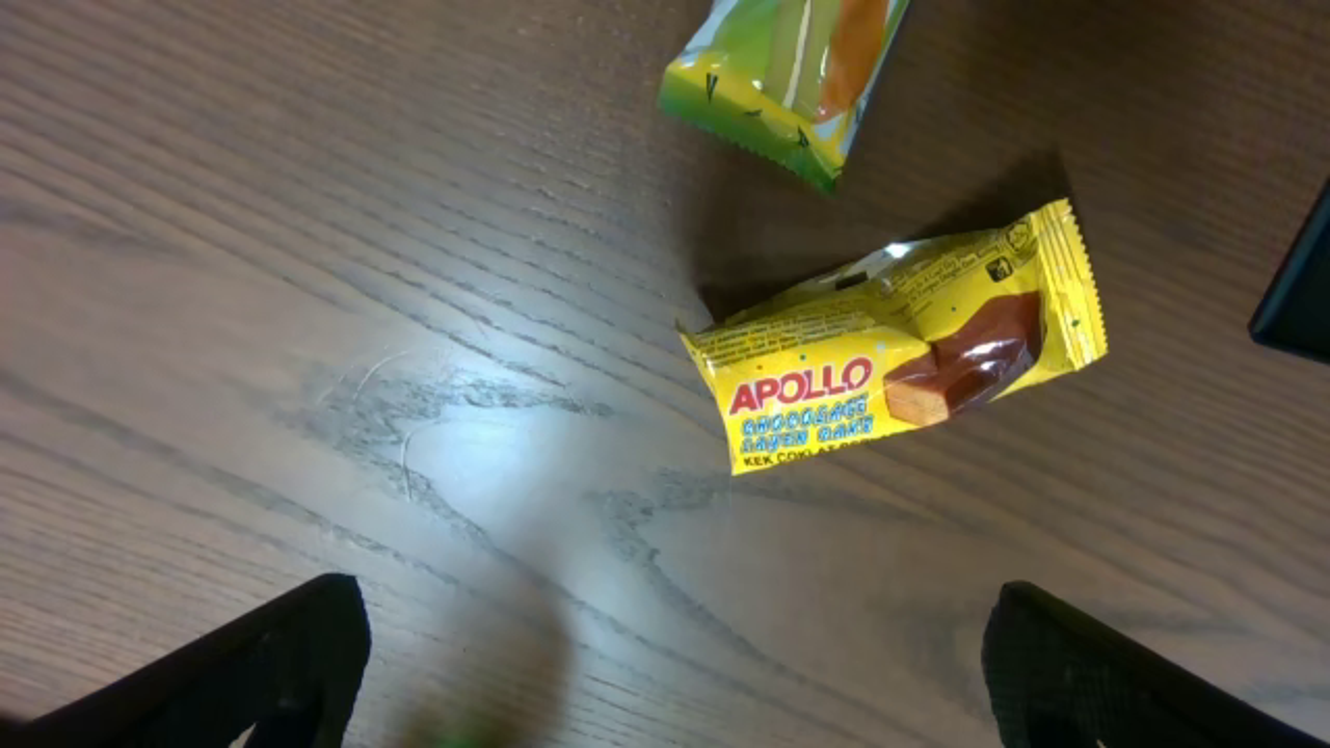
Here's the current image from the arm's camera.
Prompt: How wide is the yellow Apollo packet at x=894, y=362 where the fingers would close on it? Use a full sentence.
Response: The yellow Apollo packet at x=894, y=362 is approximately 5.2 centimeters in width.

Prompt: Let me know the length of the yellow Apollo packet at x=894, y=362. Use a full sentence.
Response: At full length, the yellow Apollo packet at x=894, y=362 measures close to 10.6 centimeters.

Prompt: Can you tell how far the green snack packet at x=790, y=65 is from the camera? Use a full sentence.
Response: Along the camera's viewing axis, the green snack packet at x=790, y=65 is 16.2 centimeters out.

